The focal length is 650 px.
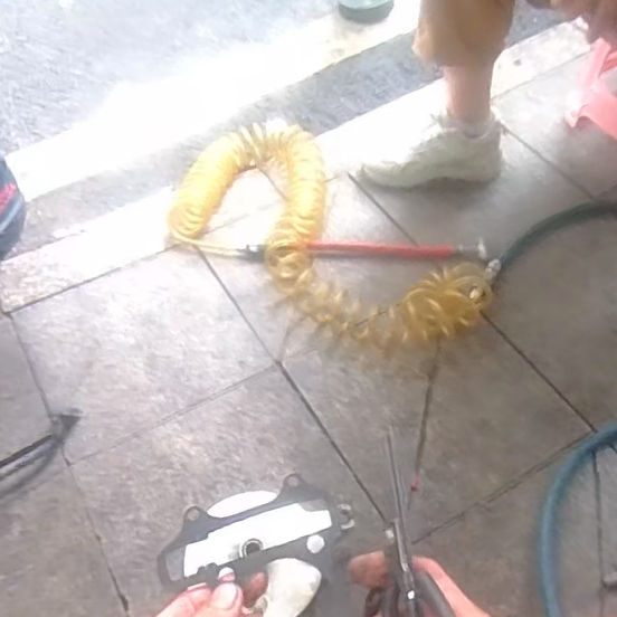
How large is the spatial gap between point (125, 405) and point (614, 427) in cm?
63.0

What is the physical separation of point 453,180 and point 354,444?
496 mm

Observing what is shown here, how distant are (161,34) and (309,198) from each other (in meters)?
0.63

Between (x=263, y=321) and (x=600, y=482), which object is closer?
(x=600, y=482)

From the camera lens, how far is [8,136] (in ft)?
4.17

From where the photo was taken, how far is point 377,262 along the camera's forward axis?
3.315 ft

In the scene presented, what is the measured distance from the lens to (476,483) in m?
0.78

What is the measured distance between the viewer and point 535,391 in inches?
34.00

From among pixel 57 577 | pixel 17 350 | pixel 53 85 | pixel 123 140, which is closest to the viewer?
pixel 57 577

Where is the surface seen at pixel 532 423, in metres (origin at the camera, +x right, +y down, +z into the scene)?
(0.286, 0.146, 0.826)

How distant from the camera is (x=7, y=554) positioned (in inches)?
28.98

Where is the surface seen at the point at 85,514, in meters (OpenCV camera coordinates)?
(-0.261, 0.242, 0.757)

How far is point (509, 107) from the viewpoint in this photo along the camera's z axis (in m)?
1.16

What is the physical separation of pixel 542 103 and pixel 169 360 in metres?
0.80

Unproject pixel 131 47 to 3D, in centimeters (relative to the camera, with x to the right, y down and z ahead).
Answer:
(-38.2, -56.3, 139.3)

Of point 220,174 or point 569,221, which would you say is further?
point 220,174

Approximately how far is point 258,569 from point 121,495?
46.1 centimetres

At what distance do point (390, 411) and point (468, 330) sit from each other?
17.5 cm

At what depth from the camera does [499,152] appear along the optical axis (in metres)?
1.04

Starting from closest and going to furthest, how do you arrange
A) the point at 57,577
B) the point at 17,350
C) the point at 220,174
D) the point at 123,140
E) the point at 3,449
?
the point at 57,577 < the point at 3,449 < the point at 17,350 < the point at 220,174 < the point at 123,140

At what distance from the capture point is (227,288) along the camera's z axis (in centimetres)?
96.7

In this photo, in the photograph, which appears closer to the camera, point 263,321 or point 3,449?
point 3,449

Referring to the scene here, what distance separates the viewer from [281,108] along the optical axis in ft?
3.96
